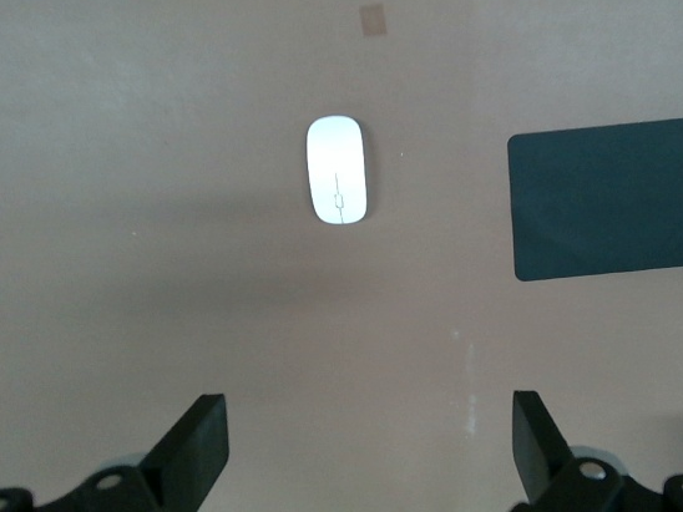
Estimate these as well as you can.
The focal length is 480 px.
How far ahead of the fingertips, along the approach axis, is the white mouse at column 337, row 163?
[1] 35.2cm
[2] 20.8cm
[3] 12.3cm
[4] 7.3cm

[1]

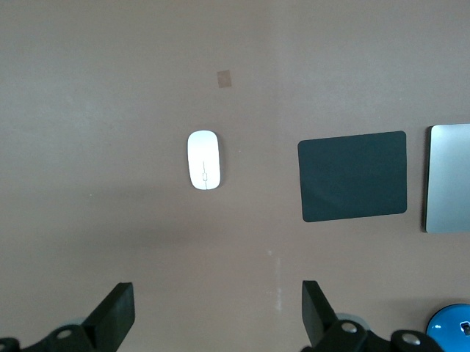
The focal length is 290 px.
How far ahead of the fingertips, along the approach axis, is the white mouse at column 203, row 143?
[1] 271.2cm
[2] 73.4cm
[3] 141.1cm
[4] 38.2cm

[4]

